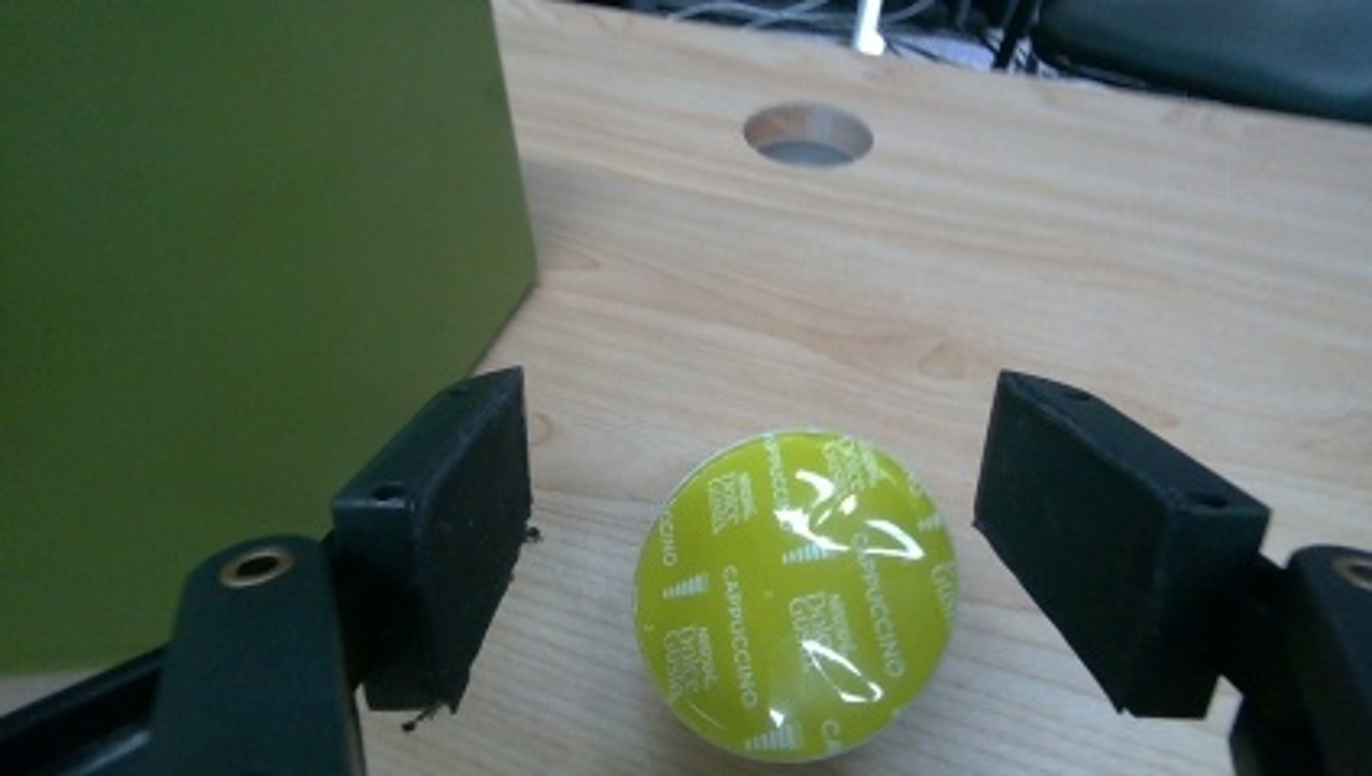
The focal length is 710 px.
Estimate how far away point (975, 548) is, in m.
0.15
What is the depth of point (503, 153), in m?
0.17
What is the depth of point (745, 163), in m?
0.26
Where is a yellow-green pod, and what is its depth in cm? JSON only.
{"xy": [794, 590], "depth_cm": 11.1}
